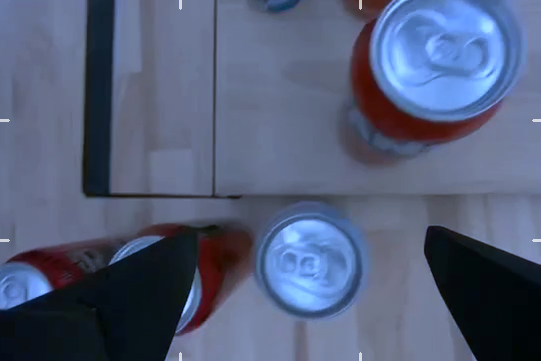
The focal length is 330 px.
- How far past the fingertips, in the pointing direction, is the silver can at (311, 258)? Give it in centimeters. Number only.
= 4.3
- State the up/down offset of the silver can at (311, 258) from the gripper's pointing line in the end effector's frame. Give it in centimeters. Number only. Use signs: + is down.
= +3.7
